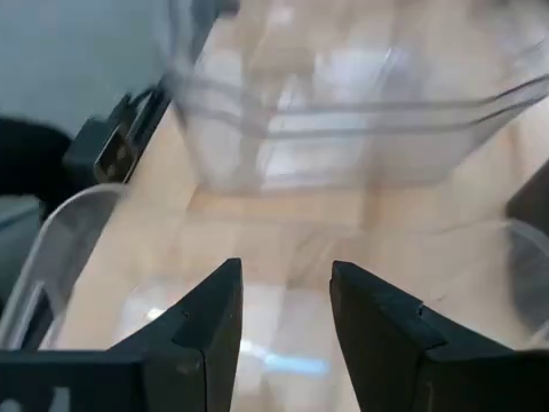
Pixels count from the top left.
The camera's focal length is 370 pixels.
Query: Check whether the distance from the camera to the spot at pixel 344,181 is below 70 cm.
Result: yes
Query: camera to the spot at pixel 447,310 longer than camera to the spot at pixel 219,359?
Result: yes
Query: How far apart are the spot at pixel 547,232 and the spot at pixel 392,53 in real space, point to point? Use a full sentence.
Result: From the spot at pixel 547,232 to the spot at pixel 392,53 it is 24.7 cm.
Query: What's the length of the vector from the spot at pixel 447,310 to the spot at pixel 94,285? Use a full sentence.
Result: The segment joining the spot at pixel 447,310 and the spot at pixel 94,285 has a length of 25.7 cm.
